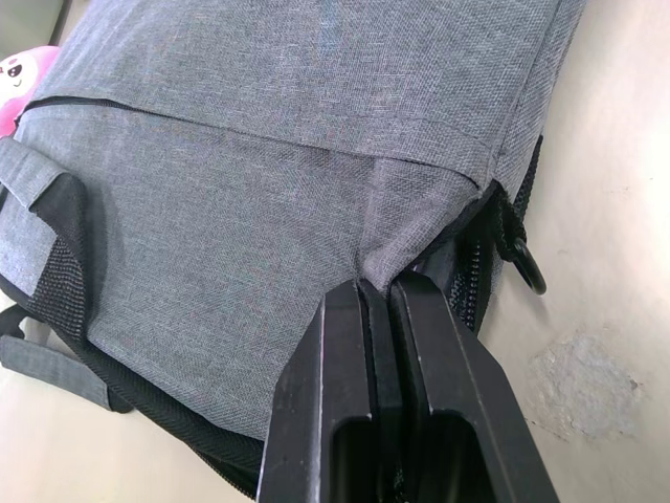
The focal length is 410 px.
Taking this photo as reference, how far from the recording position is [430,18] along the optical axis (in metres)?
0.100

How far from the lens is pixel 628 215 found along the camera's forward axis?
10.2cm

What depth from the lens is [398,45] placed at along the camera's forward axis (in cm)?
10.1

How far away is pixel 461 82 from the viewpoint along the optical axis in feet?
0.302

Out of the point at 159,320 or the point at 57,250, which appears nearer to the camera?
the point at 159,320

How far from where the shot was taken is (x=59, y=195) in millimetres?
156

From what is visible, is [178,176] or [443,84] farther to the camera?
[178,176]

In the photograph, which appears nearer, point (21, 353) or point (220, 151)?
point (220, 151)

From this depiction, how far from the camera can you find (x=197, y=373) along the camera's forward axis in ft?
0.364

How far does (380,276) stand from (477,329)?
0.104 ft

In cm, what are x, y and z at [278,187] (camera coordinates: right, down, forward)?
(-1.5, -1.7, 11.2)

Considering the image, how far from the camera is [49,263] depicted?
152 millimetres

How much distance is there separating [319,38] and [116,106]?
0.089 m

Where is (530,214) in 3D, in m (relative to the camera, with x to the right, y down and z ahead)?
(0.054, -0.010, 0.113)

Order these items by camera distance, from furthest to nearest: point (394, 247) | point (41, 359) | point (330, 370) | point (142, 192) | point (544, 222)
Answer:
point (41, 359), point (142, 192), point (544, 222), point (394, 247), point (330, 370)

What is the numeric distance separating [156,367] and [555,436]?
107 mm

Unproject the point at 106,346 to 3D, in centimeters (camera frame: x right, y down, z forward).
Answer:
(-7.4, 3.1, 13.2)

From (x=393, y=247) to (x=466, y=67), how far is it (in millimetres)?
45

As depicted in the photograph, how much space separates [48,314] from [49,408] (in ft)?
0.339

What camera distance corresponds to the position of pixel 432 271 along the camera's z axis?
0.307ft

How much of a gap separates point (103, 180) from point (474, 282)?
13.4 cm

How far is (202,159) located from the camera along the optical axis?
4.95 inches

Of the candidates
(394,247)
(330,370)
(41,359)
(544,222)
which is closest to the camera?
(330,370)
